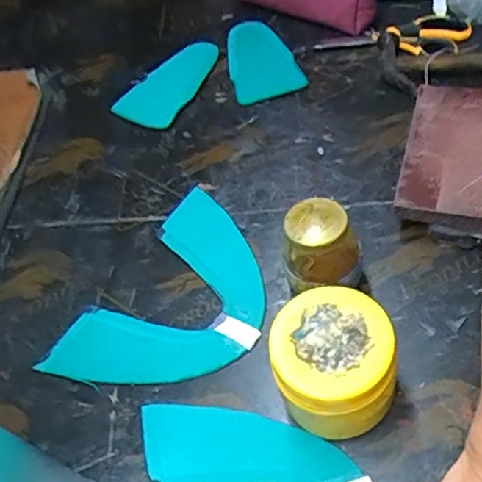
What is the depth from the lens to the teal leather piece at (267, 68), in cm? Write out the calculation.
Edge pixels: (251, 20), (274, 97)
Real size parallel to the image plane ≈ 10.8 cm
Apparent size = √((274 - 251)² + (97 - 20)²) = 80 px
Focal length ≈ 570 px
Distance = focal length × real size / apparent size = 570 × 10.8 / 80 = 77.0 cm
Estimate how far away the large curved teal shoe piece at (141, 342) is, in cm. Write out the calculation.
Edge pixels: (202, 190), (40, 372)
Real size parallel to the image plane ≈ 24.0 cm
Apparent size = √((202 - 40)² + (372 - 190)²) = 244 px
Distance = focal length × real size / apparent size = 570 × 24.0 / 244 = 56.1 cm
